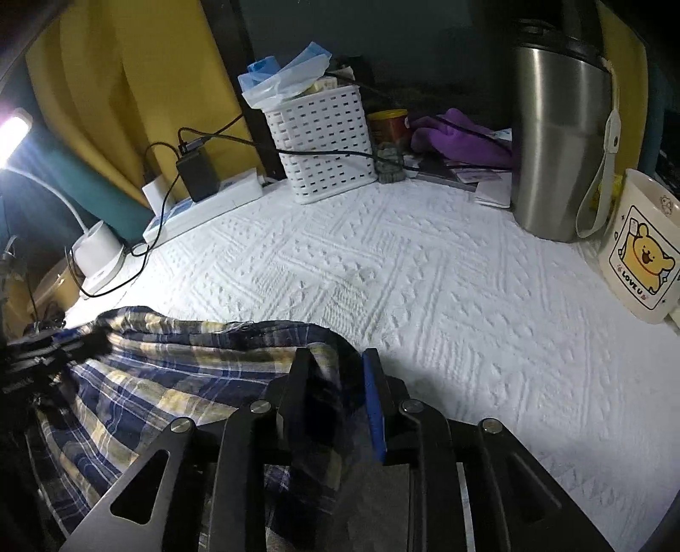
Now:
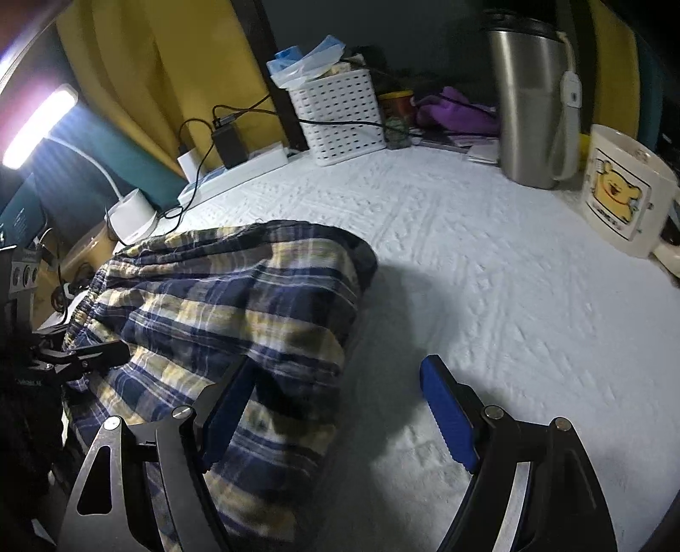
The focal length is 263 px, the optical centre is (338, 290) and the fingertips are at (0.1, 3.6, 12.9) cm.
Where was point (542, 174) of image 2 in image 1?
[565, 226]
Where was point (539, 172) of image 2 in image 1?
[562, 224]
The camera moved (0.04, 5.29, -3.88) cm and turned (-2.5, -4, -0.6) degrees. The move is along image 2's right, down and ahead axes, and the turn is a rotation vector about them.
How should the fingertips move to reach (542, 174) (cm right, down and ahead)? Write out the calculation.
In image 1: (565, 226)
Lens distortion: noticeable, but triangulation still works here
With the camera's turn undone = (565, 226) rotated by (2.5, 4, 0.6) degrees = (603, 212)
Disparity in x = 603 - 542 = 61 px
Pixels from centre = 603 - 338 = 265 px
Depth = (focal length * move right - pixels from centre * move ahead) / disparity = (263 * 0.04 - 265 * (-3.88)) / 61 = (10.52 - (-1028.2)) / 61 = 1038.72 / 61 = 17.0 cm
Right of the camera ≈ 19.0 cm
Down from the camera ≈ -10.8 cm
From the fingertips = (right, down, depth) - fingertips = (19.0, -10.8, 17.0) - (0.1, 3.6, 12.9) = (18.9, -14.4, 4.1) cm
Between the fingers? no
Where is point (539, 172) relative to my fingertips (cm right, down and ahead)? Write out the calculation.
In image 1: (562, 224)
Lens distortion: noticeable, but triangulation still works here
With the camera's turn undone = (562, 224) rotated by (2.5, 4, 0.6) degrees = (600, 209)
Disparity in x = 600 - 539 = 61 px
Pixels from centre = 600 - 338 = 262 px
Depth = (focal length * move right - pixels from centre * move ahead) / disparity = (263 * 0.04 - 262 * (-3.88)) / 61 = (10.52 - (-1016.56)) / 61 = 1027.08 / 61 = 16.8 cm
Right of the camera ≈ 18.4 cm
Down from the camera ≈ -10.8 cm
From the fingertips = (right, down, depth) - fingertips = (18.4, -10.8, 16.8) - (0.1, 3.6, 12.9) = (18.3, -14.4, 3.9) cm
Between the fingers? no
